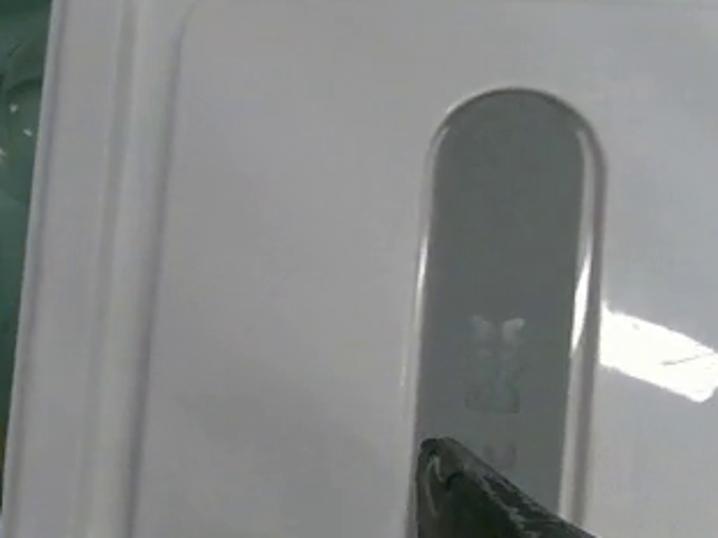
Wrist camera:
### Distance from the surface at <3, 17> to the surface at <425, 160>?
~231 millimetres

### how far is the surface at <465, 172> from the surface at <305, 227> in real life
~31 millimetres

### How far does the surface at <3, 17> lie from the point of view of this shot?
~356 millimetres

### Has the surface at <615, 467> got more than 81 millimetres of space between it and the camera?
yes

### How far from the camera would you say the surface at <305, 227> is?
~188 millimetres

